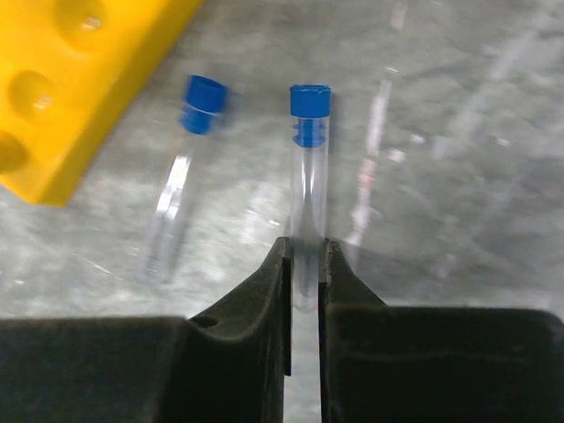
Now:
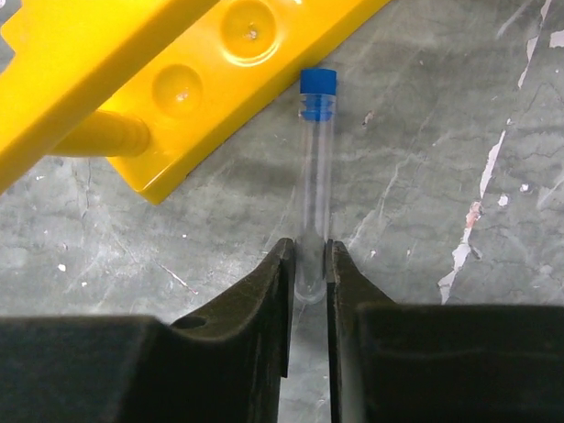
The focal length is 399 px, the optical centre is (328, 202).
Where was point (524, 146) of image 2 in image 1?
[410, 94]
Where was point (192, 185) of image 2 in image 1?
[89, 181]
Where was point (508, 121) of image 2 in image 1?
[390, 69]
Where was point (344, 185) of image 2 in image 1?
[231, 161]
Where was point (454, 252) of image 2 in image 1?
[354, 214]
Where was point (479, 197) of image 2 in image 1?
[371, 155]
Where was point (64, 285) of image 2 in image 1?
[3, 285]
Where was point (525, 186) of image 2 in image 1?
[420, 138]
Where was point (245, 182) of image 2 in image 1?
[135, 170]
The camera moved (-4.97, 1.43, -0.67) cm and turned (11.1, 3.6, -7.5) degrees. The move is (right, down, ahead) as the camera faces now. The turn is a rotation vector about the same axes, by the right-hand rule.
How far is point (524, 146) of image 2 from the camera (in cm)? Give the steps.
In image 1: (410, 94)
Lens distortion: small
Corrected for the turn = (410, 94) rotated by (-11.1, -3.6, 7.5) degrees = (390, 184)
Parallax in x = 390 - 524 = -134 px
Pixels from centre = 390 - 328 = 62 px
Depth = (focal length * move right - pixels from centre * move ahead) / parallax = (399 * (-4.97) - 62 * (-0.67)) / (-134) = (-1983.03 - (-41.54)) / (-134) = -1941.49 / (-134) = 14.5 cm
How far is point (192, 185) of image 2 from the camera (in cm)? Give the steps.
In image 1: (89, 181)
Lens distortion: small
Corrected for the turn = (89, 181) rotated by (-11.1, -3.6, 7.5) degrees = (53, 225)
Parallax in x = 53 - 192 = -139 px
Pixels from centre = 53 - 328 = -275 px
Depth = (focal length * move right - pixels from centre * move ahead) / parallax = (399 * (-4.97) - (-275) * (-0.67)) / (-139) = (-1983.03 - 184.25) / (-139) = -2167.28 / (-139) = 15.6 cm
